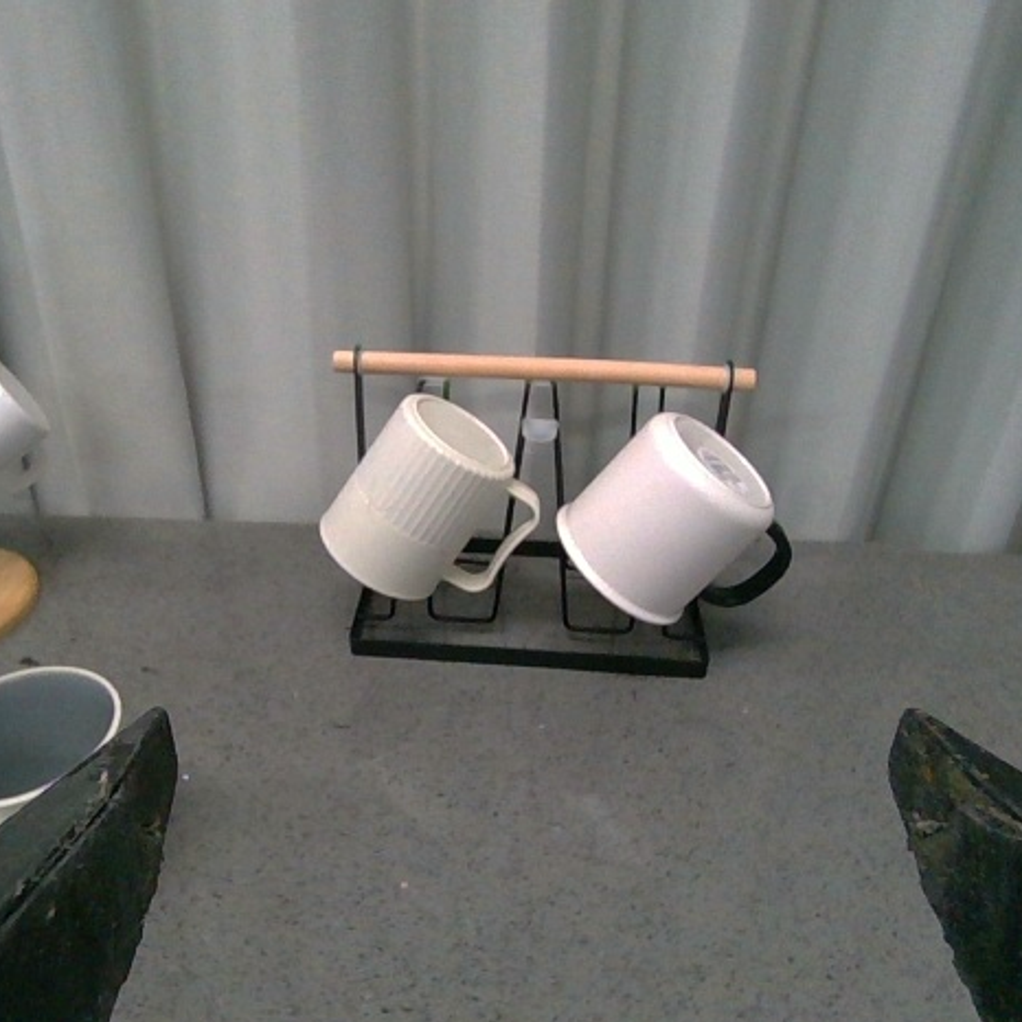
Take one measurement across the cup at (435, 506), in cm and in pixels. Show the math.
True span ≈ 11.3 cm
Edges: (375, 588), (492, 432)
Span in the image = sqrt((492 - 375)^2 + (588 - 432)^2) = 195 px
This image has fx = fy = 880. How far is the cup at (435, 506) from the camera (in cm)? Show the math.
Depth = focal length * true span / span in the image = 880 * 11.3 / 195 = 51.0 cm
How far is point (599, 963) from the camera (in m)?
0.376
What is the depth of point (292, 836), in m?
0.434
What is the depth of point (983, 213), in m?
0.590
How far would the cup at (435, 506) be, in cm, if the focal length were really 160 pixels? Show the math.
Depth = focal length * true span / span in the image = 160 * 11.3 / 195 = 9.3 cm
